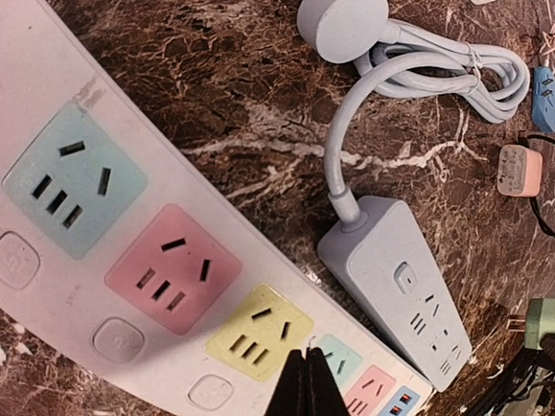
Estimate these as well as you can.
- Where, left or right, would the white power strip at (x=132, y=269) be in a top-bottom flipped copy of the picture?
= left
- Should the camera pan right to bring the white power strip to the centre of the shot?
= no
- Would you agree or disagree with calling it a mistake to say the pink square block at (x=175, y=269) is left of the gripper from the camera's view?
= disagree
